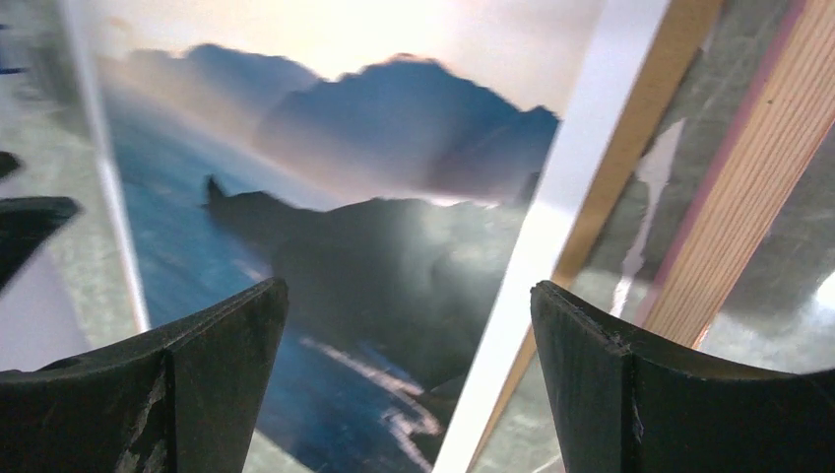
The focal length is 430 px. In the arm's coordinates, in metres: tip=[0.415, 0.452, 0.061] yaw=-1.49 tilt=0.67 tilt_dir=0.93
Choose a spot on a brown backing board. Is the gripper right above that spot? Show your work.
Brown backing board: at (630, 128)
Going straight down, the gripper lands at: (458, 245)
Gap right in the image ~ 0.057 m
Gap up in the image ~ 0.054 m
Image right, in the arm's axes = (cos(yaw), sin(yaw)) = (cos(-1.49), sin(-1.49)) = (0.081, -0.997)
Image up, in the arm's axes = (-sin(yaw), cos(yaw)) = (0.997, 0.081)
Move = gap right * image right + gap up * image up = 0.057 * (0.081, -0.997) + 0.054 * (0.997, 0.081) = (0.058, -0.052) m
New position = tip + move = (0.415, 0.452) + (0.058, -0.052) = (0.473, 0.400) m
Distance to move = sqrt(0.058**2 + (-0.052)**2) = 0.078 m
Lined up (within 0.02 m)? 0.078 >= 0.02, so no
